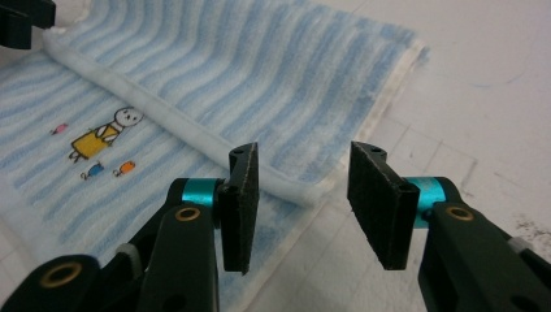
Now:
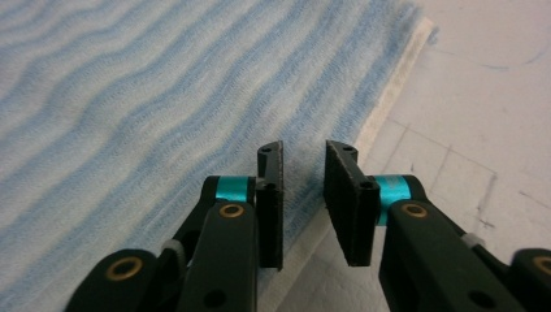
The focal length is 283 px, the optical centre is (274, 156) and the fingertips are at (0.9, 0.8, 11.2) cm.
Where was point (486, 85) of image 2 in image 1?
[471, 98]
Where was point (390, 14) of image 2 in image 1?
[384, 39]
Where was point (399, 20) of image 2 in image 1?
[392, 44]
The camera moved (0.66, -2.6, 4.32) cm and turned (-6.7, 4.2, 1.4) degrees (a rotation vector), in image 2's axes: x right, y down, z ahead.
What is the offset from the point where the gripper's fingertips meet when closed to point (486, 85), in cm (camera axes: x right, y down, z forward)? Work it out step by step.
Match in image 1: (471, 98)
Lens distortion: small
Without the rotation = (471, 98) rotated by (6.7, -4.2, -1.4) degrees = (445, 62)
Shift in x = 445 - 486 = -41 px
Pixels from centre = 445 - 274 = 171 px
Depth = (focal length * move right - pixels from centre * move ahead) / shift = (283 * 0.66 - 171 * 4.32) / (-41) = (186.78 - 738.72) / (-41) = -551.94 / (-41) = 13.5 cm
Right of the camera = (x - centre x) * depth / focal length = (486 - 274) * 13.5 / 283 = 10.1 cm
Down from the camera = (y - centre y) * depth / focal length = (85 - 156) * 13.5 / 283 = -3.4 cm
Offset = (right, down, depth) - fingertips = (10.1, -3.4, 13.5) - (0.9, 0.8, 11.2) = (9.2, -4.2, 2.3) cm
Between the fingers? no
